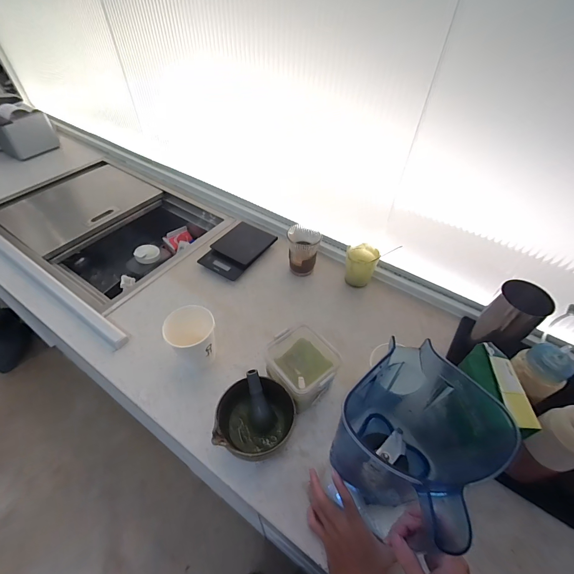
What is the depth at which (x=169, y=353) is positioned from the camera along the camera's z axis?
0.639 m

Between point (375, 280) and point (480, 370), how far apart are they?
38.7 cm

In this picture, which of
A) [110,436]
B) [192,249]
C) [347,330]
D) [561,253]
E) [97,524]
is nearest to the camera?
[561,253]

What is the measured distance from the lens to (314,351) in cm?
58.3

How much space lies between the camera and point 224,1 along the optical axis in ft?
2.342

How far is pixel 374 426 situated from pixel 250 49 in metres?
0.864

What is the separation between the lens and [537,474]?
0.475 meters

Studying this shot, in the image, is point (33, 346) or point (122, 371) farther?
point (33, 346)

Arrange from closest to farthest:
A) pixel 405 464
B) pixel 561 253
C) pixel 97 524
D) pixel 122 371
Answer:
pixel 405 464
pixel 561 253
pixel 122 371
pixel 97 524

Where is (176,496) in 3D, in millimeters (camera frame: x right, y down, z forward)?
(-392, 743, 1118)

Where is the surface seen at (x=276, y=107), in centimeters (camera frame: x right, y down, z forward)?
(-2.6, -46.1, 81.0)

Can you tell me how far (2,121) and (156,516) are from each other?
1.420 m

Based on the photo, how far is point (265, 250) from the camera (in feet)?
2.689

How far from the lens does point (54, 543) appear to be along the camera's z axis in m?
1.046

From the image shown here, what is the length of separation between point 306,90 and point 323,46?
0.328 ft

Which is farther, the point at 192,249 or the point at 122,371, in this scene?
the point at 192,249

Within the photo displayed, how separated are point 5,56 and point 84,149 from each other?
1.540 feet

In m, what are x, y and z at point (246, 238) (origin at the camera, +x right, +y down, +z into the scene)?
(-0.105, -0.126, 0.818)

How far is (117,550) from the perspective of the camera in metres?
1.040

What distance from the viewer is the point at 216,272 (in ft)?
2.508

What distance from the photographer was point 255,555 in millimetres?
1047

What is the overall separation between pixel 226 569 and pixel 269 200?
3.922ft

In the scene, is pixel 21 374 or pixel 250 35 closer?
pixel 250 35
